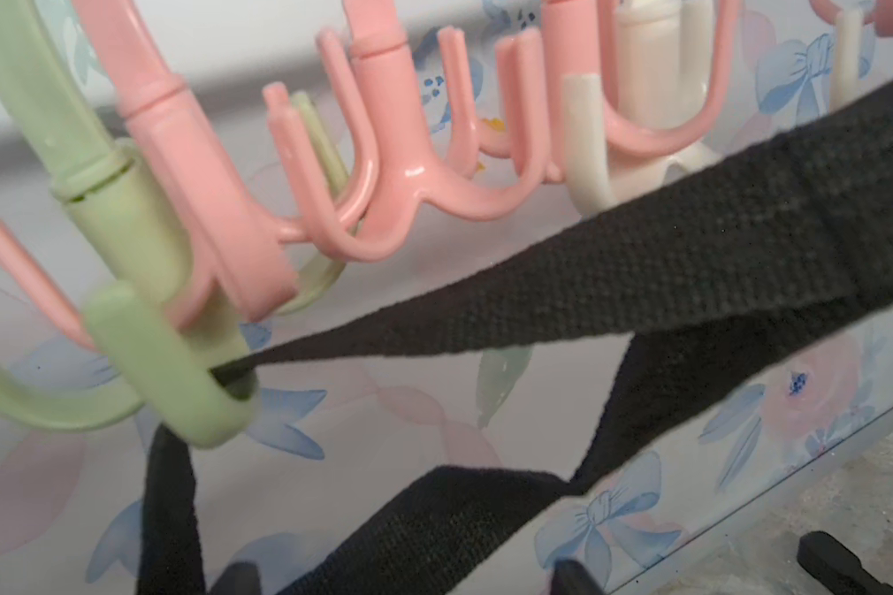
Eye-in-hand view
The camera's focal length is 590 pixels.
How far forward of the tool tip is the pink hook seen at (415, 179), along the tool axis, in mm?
About 50 mm.
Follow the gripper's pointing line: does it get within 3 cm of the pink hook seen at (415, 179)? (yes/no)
No.
